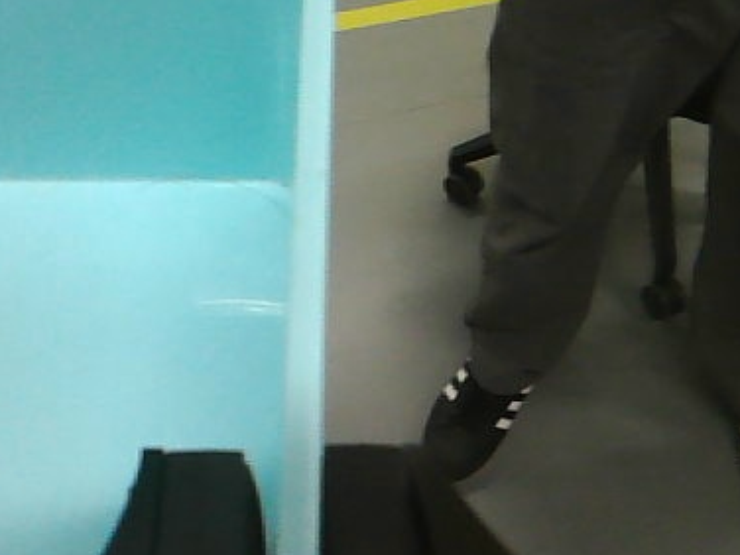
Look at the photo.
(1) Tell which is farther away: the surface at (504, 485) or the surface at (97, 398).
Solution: The surface at (504, 485).
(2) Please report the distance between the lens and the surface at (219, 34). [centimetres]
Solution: 22 centimeters.
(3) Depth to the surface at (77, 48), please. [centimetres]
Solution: 22 centimeters.
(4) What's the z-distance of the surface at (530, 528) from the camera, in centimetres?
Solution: 126 centimeters.
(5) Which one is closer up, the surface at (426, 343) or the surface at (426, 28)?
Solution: The surface at (426, 343).
